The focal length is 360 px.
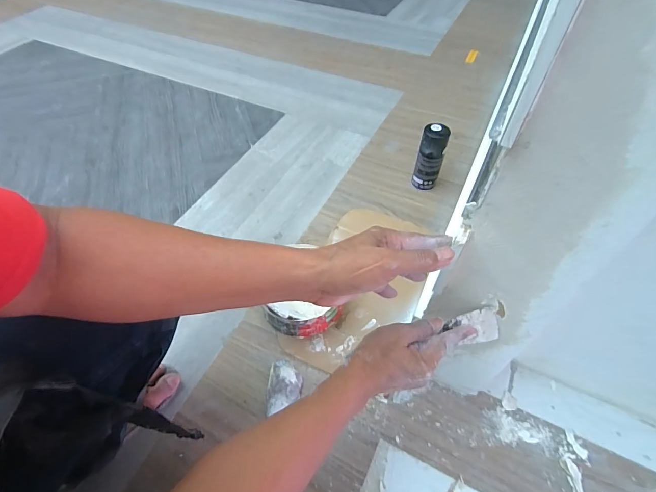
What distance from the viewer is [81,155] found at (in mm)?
1106

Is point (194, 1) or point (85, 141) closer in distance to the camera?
point (85, 141)

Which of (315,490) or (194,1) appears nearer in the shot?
(315,490)

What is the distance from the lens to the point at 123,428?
0.530 meters

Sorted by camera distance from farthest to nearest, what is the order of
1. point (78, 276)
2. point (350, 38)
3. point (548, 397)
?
point (350, 38)
point (548, 397)
point (78, 276)

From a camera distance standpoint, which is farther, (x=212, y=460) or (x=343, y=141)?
(x=343, y=141)

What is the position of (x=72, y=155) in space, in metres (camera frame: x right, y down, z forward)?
(-0.788, -0.280, 1.101)

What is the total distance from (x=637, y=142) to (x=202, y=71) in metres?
1.442

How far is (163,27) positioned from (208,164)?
1024 mm

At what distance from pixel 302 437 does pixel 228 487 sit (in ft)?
0.260

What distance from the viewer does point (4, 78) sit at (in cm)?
133.6

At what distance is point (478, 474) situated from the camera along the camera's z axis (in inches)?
22.17

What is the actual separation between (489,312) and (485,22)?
5.093ft

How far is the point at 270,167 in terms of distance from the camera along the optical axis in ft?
3.349

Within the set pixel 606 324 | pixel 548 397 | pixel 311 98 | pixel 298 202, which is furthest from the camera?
pixel 311 98

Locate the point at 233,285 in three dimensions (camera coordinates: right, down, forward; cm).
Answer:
(-8.3, 3.5, 31.5)

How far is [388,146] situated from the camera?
1.070 metres

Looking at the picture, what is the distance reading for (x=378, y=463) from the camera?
0.575m

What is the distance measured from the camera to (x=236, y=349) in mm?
691

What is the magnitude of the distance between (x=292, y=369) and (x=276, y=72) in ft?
3.679

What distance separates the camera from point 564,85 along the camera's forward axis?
0.245 metres

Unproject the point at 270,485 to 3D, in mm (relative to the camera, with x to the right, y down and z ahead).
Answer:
(-53, 221, 332)

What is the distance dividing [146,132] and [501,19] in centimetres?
146.0
